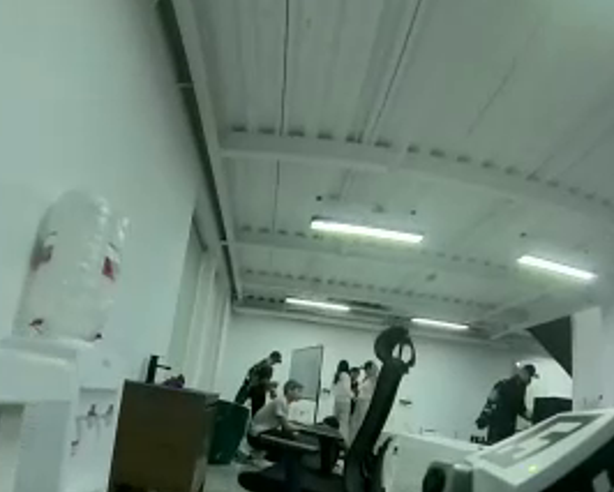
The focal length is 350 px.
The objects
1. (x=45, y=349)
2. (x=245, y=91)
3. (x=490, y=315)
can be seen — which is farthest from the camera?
(x=490, y=315)

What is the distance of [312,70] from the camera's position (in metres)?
2.473

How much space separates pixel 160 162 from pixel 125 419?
153.2 centimetres

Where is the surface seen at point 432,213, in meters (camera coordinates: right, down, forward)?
(1.349, -0.362, 3.934)

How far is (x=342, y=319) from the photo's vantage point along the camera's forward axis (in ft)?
17.373

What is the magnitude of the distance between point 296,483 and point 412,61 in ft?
8.309

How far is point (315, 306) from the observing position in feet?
16.752

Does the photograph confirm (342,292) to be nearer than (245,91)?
No

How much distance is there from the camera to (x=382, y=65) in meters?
2.414

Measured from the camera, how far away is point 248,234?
4.353 meters

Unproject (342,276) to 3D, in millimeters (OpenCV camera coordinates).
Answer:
(504, 411, 5034)

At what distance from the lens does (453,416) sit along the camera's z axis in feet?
16.932

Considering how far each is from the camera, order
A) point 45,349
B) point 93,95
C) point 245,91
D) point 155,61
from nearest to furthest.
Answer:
1. point 45,349
2. point 93,95
3. point 155,61
4. point 245,91

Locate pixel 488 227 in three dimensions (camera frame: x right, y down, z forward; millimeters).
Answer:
(2038, -252, 4042)

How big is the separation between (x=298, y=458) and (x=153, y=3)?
7.830 ft

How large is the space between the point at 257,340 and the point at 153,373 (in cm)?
315.1

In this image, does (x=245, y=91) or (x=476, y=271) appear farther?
(x=476, y=271)

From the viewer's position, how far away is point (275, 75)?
2.499m

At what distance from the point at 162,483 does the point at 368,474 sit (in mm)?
994

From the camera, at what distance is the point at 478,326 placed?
551.5 centimetres

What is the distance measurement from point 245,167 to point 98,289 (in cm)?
271.9

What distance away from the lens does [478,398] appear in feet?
17.461

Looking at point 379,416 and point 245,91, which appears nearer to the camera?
point 379,416
